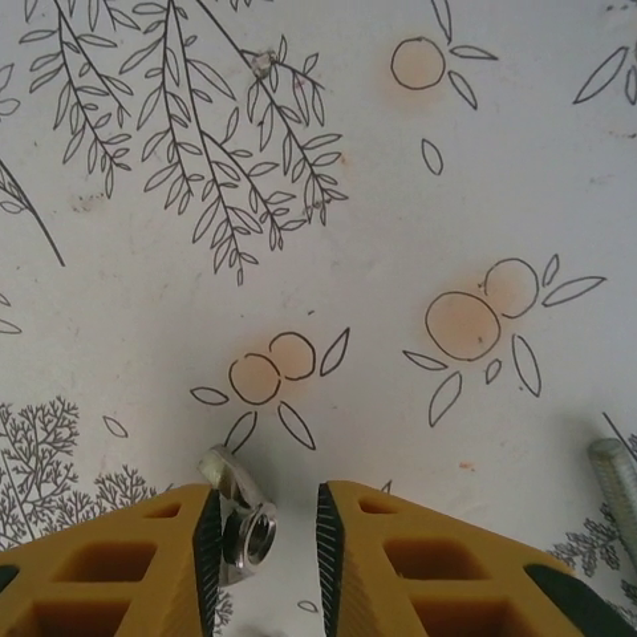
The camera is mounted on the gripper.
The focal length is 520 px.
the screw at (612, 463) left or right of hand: right
